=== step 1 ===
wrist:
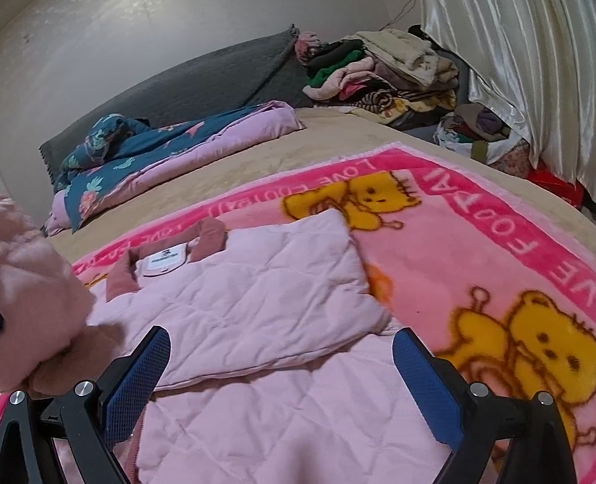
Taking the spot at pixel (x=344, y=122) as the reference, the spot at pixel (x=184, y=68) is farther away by 50.5cm.
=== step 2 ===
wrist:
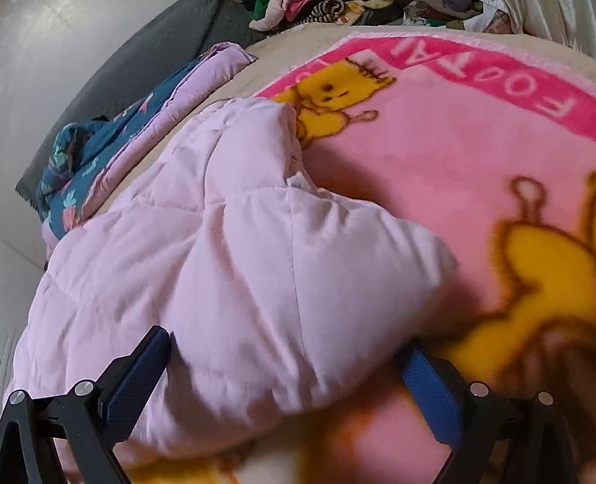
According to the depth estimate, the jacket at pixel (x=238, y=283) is 9.3cm from the camera.
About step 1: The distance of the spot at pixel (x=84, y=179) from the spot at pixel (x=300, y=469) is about 150.0cm.
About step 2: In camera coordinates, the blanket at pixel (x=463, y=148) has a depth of 15.9cm.
